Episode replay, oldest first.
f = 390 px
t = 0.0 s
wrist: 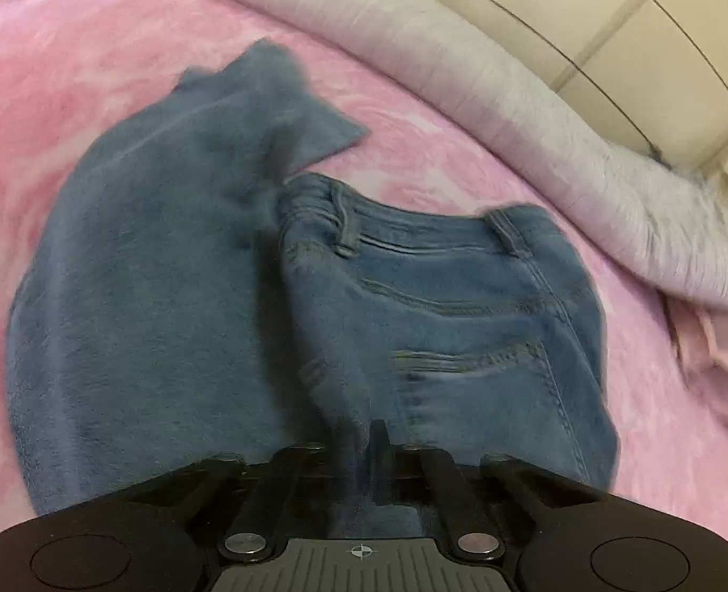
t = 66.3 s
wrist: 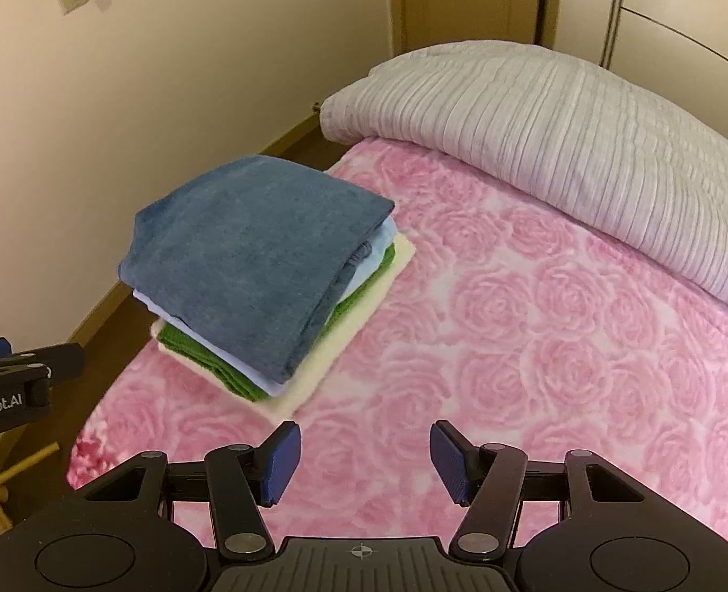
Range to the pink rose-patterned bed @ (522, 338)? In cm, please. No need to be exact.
51 cm.
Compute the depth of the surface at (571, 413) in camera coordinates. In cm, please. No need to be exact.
43 cm.
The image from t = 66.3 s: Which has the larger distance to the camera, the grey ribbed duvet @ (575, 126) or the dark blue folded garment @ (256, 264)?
The grey ribbed duvet.
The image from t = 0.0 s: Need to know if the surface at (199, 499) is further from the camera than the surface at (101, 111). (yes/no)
No.
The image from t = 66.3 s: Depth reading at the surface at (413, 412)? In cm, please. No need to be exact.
46 cm.
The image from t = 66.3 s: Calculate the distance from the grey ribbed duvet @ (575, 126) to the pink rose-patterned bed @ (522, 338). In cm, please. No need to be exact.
43 cm.
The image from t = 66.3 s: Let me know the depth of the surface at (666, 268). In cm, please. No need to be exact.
56 cm.
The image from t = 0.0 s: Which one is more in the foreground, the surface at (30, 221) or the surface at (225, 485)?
The surface at (225, 485).
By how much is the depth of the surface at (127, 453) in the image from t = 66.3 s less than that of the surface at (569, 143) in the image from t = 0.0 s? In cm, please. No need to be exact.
11 cm.
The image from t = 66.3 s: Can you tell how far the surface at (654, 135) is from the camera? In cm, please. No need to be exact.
61 cm.
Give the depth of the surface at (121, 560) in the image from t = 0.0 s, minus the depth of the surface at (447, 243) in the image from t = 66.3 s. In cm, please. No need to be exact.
-58 cm.
